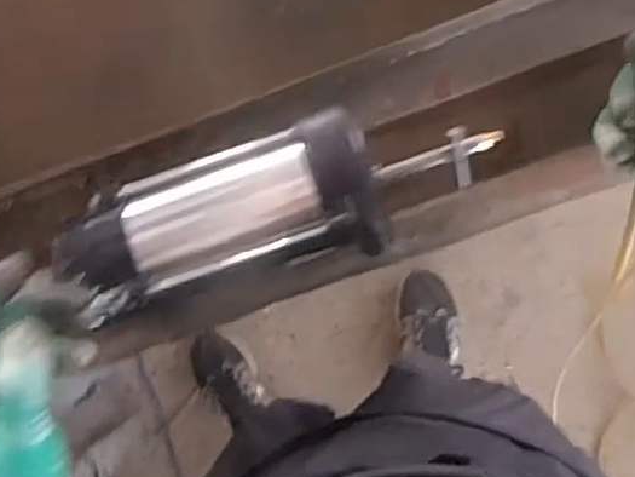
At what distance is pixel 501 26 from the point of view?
2.018 feet

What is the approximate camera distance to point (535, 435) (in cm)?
59.2

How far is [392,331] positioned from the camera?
139.1 cm

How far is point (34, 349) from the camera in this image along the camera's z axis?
370 millimetres

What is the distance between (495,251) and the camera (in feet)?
4.581

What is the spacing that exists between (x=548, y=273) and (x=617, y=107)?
38.02 inches

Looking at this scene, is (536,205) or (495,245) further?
(495,245)

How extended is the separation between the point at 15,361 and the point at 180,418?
1064 mm

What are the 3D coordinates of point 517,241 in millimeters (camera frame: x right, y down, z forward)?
(363, 6, 1394)

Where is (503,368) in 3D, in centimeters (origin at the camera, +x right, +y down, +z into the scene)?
(33.4, 23.4, 137.4)

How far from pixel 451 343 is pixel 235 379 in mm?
383

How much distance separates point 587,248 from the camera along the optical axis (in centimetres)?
137.7

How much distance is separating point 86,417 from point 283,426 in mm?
716

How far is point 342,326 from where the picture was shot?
1418mm

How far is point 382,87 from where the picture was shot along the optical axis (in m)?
0.611

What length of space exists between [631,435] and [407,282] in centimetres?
45.9

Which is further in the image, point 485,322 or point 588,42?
point 485,322

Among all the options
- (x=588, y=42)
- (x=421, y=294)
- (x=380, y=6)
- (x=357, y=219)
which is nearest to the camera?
(x=357, y=219)

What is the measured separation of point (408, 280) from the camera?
1.366 metres

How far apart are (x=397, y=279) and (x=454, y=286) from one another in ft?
0.346

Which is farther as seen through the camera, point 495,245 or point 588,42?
point 495,245

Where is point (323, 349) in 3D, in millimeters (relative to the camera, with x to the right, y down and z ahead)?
(11, 208, 1427)

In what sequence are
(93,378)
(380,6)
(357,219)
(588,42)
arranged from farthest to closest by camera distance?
(93,378) > (380,6) > (588,42) > (357,219)
